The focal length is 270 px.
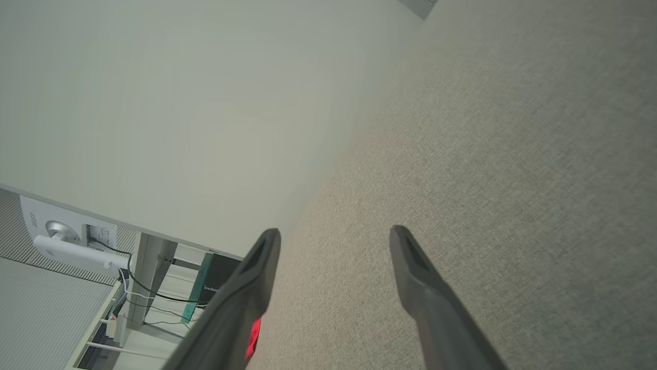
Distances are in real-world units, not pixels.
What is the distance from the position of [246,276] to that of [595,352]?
144 millimetres

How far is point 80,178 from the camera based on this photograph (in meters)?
0.813

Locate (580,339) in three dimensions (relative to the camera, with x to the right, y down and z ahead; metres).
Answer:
(0.109, 0.066, 0.107)

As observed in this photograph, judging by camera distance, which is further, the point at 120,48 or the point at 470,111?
the point at 120,48

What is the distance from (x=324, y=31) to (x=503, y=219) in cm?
63.0

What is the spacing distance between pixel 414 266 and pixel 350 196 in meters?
0.260

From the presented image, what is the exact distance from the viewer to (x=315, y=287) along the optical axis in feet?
1.074

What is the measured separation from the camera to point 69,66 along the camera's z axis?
0.652 m

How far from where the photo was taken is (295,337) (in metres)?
0.325

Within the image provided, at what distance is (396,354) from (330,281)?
127mm

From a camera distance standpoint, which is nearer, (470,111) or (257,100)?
(470,111)

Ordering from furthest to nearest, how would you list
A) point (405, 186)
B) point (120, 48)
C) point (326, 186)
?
point (120, 48) > point (326, 186) > point (405, 186)

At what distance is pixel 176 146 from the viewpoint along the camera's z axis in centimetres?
78.0

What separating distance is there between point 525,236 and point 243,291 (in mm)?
144

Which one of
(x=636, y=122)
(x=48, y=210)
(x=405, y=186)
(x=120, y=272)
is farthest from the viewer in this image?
(x=120, y=272)

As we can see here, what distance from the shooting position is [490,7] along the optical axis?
0.817 ft

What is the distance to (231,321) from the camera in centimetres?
6.5

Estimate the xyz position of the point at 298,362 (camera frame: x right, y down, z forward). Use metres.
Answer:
(-0.035, 0.204, 0.296)

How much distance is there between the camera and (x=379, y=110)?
15.11 inches

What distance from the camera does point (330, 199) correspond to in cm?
40.8

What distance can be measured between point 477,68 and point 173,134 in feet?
2.504

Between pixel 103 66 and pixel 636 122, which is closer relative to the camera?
pixel 636 122

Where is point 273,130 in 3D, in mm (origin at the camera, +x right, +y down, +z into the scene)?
(-152, -147, 772)
